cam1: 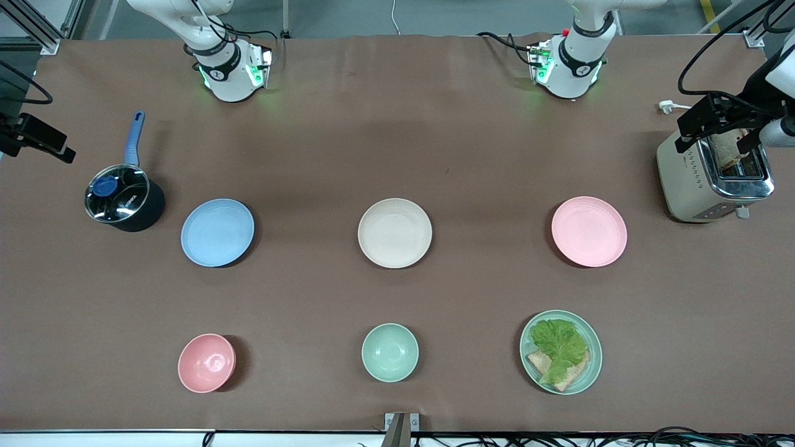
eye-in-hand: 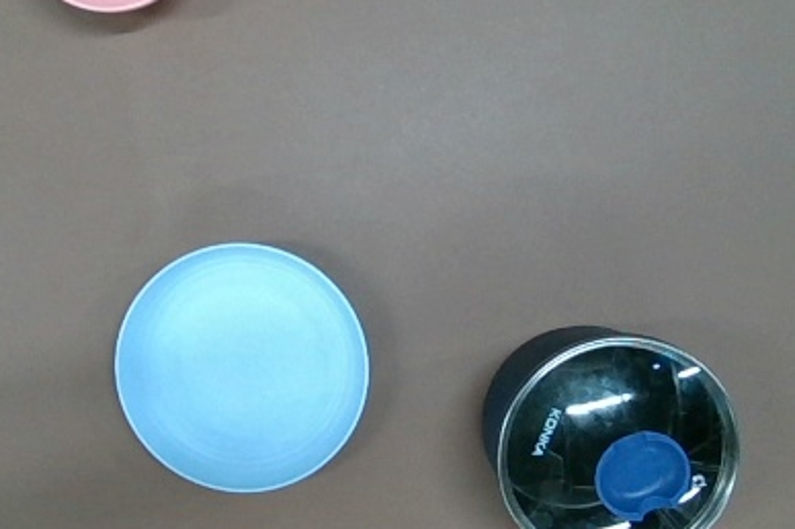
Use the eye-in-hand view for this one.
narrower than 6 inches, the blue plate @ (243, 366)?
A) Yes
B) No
B
